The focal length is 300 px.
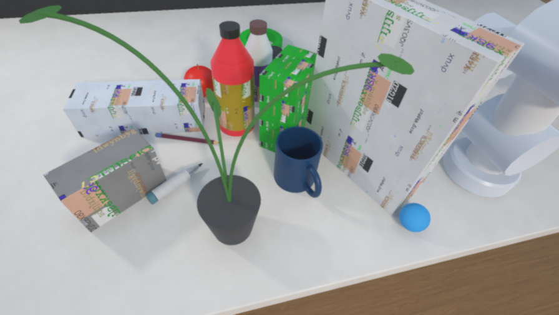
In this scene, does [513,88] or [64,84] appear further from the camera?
[64,84]

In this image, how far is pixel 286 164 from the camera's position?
0.436 meters

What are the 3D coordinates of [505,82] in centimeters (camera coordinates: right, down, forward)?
(54.8, -18.1, 72.2)

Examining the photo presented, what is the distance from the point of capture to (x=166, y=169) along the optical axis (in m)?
0.501

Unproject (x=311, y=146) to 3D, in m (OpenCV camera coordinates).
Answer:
(0.052, -0.018, 0.483)

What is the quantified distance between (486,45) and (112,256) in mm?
496

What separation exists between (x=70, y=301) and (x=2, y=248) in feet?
0.440

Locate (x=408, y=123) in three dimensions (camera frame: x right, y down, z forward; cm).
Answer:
(15.7, -4.1, 36.2)

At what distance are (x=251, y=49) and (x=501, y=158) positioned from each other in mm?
431

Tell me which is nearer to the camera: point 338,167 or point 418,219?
point 418,219

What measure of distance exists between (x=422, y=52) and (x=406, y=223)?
24.1cm

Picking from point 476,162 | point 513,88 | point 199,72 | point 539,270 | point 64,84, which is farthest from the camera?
point 539,270

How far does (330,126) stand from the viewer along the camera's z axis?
48.3 centimetres

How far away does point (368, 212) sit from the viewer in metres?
0.468

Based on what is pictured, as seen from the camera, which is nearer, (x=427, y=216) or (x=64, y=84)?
(x=427, y=216)

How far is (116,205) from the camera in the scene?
42.9 cm

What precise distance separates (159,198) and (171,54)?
0.417 m

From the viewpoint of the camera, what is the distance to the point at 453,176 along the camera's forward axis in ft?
1.675

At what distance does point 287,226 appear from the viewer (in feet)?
1.461

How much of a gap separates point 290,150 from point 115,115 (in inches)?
11.98

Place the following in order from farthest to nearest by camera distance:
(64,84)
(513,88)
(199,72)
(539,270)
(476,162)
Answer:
(539,270) → (64,84) → (199,72) → (476,162) → (513,88)

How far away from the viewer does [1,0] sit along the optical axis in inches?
29.72

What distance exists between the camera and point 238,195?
0.389 meters
